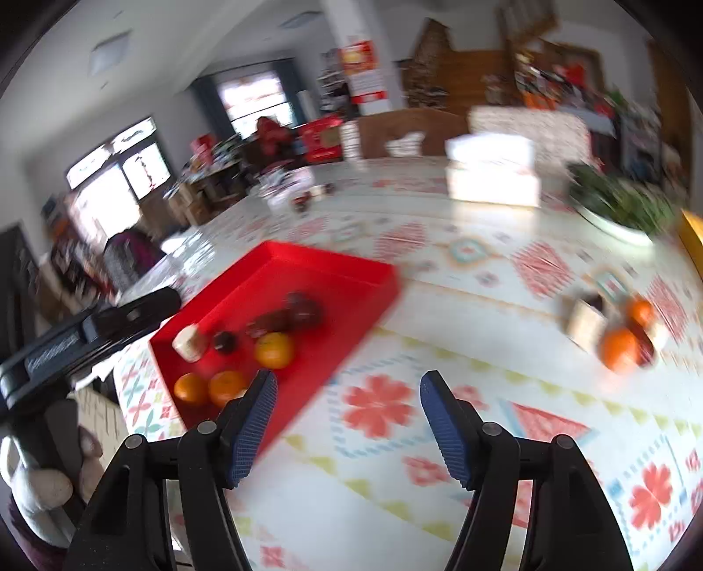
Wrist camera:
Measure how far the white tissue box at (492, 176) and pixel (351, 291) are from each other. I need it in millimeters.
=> around 279 mm
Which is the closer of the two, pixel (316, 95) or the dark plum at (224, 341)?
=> the dark plum at (224, 341)
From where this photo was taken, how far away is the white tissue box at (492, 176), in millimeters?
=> around 328 mm
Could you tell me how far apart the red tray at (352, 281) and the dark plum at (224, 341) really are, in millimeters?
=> around 156 mm
